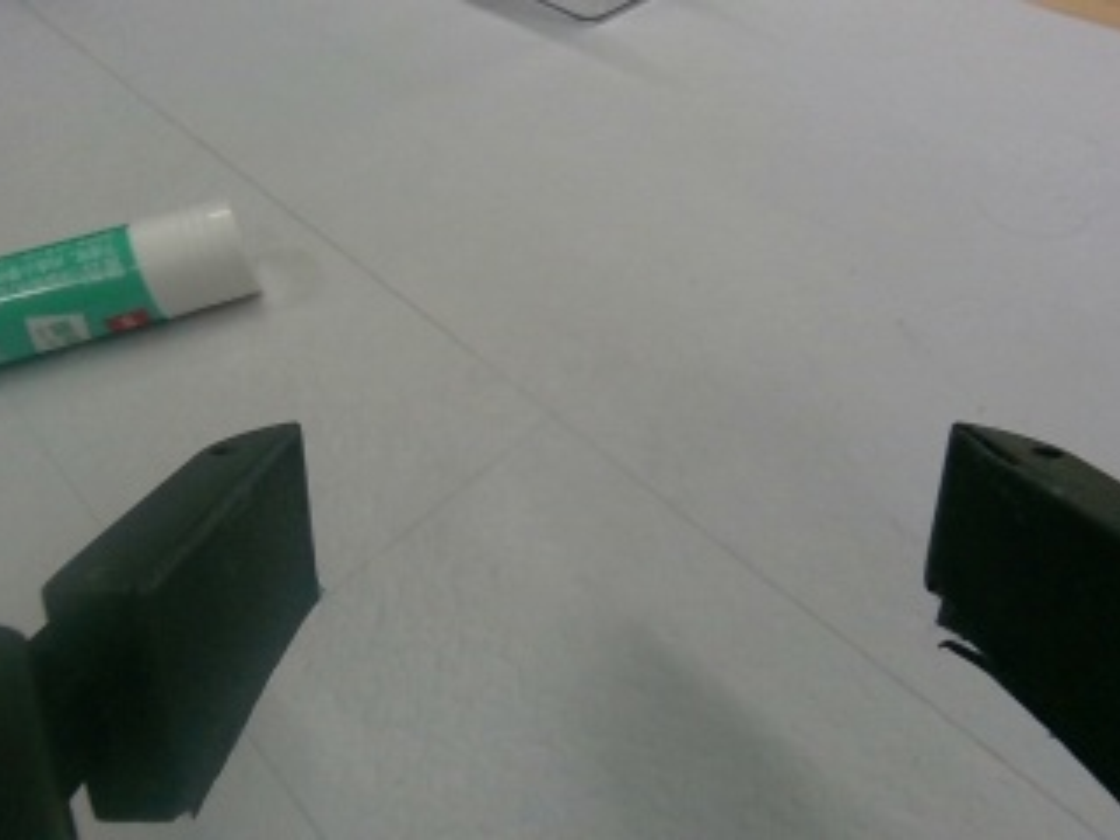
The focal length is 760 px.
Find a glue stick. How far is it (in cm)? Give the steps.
Location: (40, 299)
Edge pixels: (17, 254), (45, 351)
Span in the image = √((45 − 17)² + (351 − 254)²) = 101 px
True span ≈ 2.4 cm
Distance from the camera = focal length × true span ÷ span in the image = 760 × 2.4 ÷ 101 = 18.1 cm
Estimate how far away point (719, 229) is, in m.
0.23
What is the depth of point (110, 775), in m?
0.06
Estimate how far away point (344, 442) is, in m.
0.18
